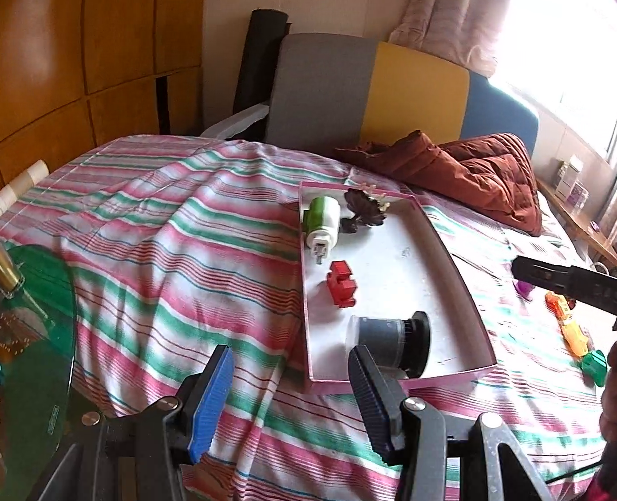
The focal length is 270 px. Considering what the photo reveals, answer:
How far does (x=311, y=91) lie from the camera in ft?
3.11

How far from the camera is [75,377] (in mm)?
169

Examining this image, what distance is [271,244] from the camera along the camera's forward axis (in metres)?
0.33

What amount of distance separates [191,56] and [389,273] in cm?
142.5

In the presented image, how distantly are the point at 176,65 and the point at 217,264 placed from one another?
48.64 inches

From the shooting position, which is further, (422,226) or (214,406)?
(422,226)

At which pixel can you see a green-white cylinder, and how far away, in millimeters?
(321,223), 296 millimeters

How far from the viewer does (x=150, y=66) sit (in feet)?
2.68

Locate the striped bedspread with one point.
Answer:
(163, 251)

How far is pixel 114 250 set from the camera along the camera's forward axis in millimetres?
297

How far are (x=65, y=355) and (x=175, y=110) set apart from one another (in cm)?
124.8

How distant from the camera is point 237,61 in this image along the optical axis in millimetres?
1140

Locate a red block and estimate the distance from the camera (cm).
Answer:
(342, 284), 25.4 cm

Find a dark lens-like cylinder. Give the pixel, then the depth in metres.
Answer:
[394, 340], 0.197 metres

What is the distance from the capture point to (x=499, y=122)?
2.657 ft

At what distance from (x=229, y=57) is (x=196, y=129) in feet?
1.47

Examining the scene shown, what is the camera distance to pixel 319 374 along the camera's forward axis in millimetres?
212

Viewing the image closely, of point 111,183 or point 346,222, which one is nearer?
point 346,222

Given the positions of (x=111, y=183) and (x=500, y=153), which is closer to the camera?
(x=111, y=183)

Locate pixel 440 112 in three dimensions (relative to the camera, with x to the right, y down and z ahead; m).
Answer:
(0.506, -0.536, 0.865)

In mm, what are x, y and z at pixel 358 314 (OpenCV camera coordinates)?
(51, 64, 266)

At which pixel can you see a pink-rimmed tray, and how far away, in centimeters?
(415, 274), 32.0 centimeters
